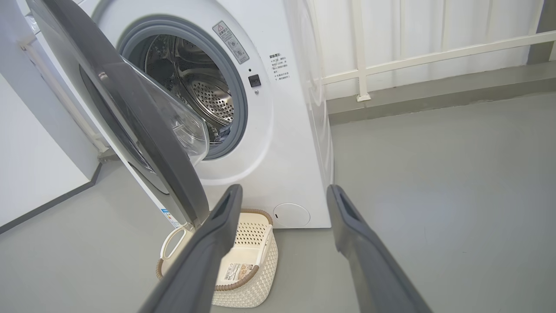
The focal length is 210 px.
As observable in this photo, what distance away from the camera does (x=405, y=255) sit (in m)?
0.49

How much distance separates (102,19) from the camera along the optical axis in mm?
410

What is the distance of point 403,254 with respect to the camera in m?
0.49

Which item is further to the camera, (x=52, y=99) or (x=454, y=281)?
(x=52, y=99)

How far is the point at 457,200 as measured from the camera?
1.880 feet

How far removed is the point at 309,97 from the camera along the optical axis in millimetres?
429

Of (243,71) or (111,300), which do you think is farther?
(111,300)

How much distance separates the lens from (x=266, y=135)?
1.581 ft

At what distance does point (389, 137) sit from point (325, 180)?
1.786 ft

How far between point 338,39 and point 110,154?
171.8 cm

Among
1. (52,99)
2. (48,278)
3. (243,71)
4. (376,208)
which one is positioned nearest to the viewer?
(243,71)

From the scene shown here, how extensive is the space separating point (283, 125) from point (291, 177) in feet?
0.45

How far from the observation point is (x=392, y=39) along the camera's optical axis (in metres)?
1.01

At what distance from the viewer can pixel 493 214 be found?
0.51 metres

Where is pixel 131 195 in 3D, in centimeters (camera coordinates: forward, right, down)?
(114.4, -78.3, 21.0)

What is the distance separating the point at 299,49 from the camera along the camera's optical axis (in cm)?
38.7

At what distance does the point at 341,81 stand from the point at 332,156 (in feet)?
1.70

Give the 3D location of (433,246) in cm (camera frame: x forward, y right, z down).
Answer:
(48.8, 36.4, 21.0)

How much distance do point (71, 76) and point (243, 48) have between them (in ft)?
1.26

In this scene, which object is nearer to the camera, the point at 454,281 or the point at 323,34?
the point at 454,281

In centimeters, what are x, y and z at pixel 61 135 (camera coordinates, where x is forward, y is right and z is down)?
(133.0, -138.4, -13.7)

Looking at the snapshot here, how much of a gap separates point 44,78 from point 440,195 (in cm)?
221.8

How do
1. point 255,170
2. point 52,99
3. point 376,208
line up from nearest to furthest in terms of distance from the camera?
1. point 255,170
2. point 376,208
3. point 52,99
